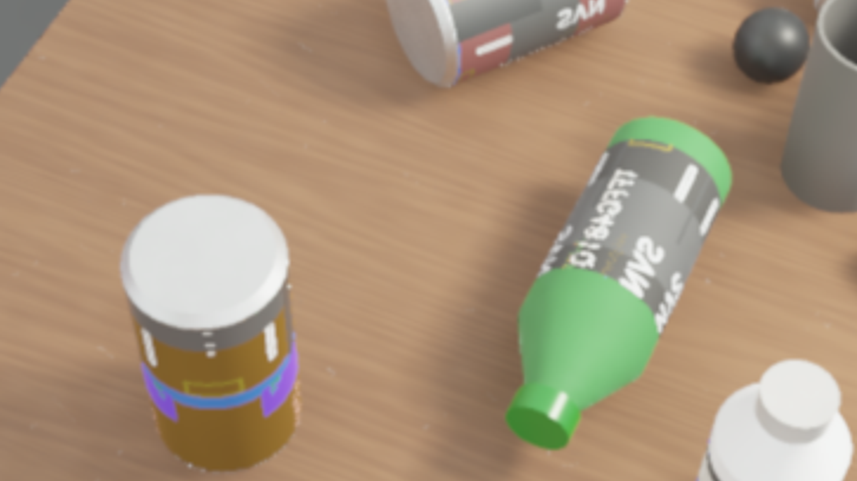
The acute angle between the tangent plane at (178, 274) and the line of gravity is 90°.
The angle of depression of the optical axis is 53°.
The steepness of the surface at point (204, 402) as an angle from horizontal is 90°.
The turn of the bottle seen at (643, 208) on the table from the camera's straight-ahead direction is 24°.
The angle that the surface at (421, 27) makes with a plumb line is 0°.
